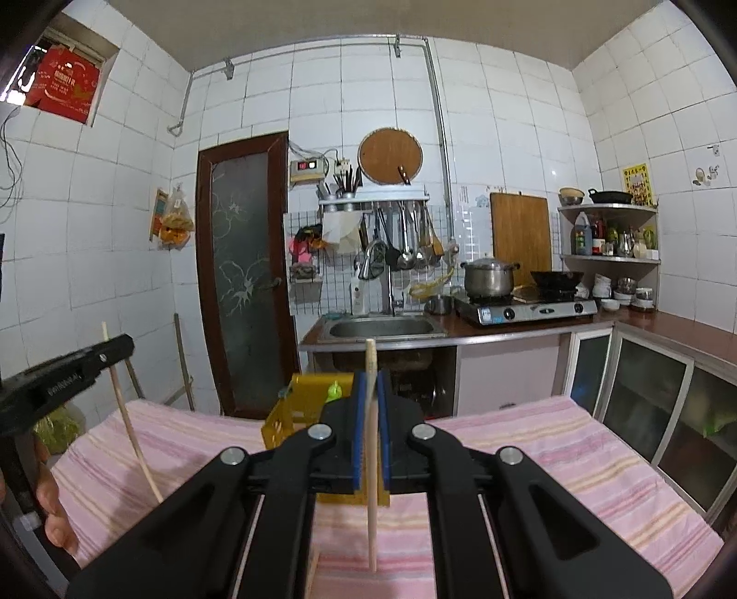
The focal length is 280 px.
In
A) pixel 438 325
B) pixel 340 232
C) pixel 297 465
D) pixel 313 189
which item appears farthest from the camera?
pixel 313 189

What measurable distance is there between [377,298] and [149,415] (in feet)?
4.192

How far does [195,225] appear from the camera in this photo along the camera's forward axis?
1.550m

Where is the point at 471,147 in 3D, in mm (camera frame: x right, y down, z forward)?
(625, -958, 1483)

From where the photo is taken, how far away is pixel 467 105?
1436 mm

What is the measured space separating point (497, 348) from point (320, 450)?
1.178m

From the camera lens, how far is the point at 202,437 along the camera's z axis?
43.4cm

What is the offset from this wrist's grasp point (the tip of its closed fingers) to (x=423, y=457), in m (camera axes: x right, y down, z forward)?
(0.014, 0.007, -0.059)

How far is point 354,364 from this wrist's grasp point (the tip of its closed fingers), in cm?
106.0

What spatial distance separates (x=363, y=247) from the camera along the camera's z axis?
1501mm

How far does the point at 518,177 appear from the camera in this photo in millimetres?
1508

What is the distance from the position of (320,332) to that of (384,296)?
48.0cm

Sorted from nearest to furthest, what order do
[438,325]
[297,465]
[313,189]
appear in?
[297,465] < [438,325] < [313,189]

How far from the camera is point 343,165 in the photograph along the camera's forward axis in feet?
4.839

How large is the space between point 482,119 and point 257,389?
2328mm

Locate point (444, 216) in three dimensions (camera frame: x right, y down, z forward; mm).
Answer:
(428, -495, 1537)

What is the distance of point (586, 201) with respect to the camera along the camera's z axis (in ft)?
4.672

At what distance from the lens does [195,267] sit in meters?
1.598

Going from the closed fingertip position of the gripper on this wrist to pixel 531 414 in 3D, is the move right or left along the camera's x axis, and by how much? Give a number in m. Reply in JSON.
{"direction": "right", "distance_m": 0.313}

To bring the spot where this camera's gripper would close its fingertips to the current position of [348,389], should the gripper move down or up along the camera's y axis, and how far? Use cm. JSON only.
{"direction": "down", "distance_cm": 7.7}

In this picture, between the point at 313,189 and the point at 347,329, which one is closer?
the point at 347,329

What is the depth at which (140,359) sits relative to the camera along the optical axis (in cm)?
123.4

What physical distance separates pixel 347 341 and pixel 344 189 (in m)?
0.861

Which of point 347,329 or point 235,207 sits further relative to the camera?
point 235,207

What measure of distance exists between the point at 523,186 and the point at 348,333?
4.641 ft

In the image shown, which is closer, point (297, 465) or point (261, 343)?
point (297, 465)

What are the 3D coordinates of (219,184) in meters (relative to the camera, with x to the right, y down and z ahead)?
(-0.972, -0.764, 1.530)
